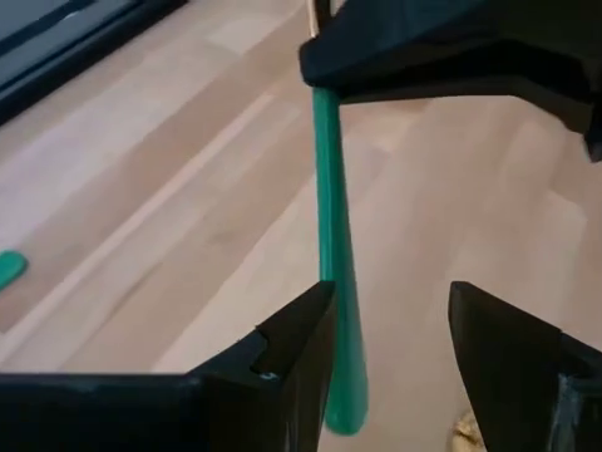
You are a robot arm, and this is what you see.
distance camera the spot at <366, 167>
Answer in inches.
14.5in
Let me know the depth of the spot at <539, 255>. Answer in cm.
33.1cm
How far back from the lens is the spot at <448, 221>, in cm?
34.3cm
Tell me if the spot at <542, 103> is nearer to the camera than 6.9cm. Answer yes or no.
no
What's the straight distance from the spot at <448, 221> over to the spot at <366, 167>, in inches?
3.4in
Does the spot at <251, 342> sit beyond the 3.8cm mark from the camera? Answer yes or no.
yes
